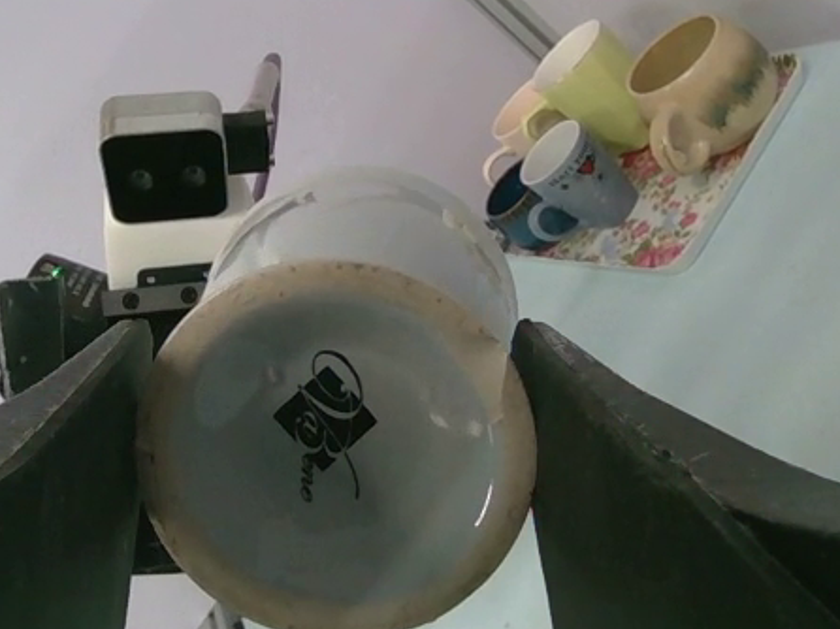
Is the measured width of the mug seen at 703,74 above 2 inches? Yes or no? yes
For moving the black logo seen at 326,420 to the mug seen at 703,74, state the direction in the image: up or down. up
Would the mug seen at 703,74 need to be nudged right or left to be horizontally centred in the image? left
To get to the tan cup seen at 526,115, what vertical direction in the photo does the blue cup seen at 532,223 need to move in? up
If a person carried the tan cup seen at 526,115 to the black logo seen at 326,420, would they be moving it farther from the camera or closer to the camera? closer
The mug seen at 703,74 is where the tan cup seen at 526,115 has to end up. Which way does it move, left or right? right
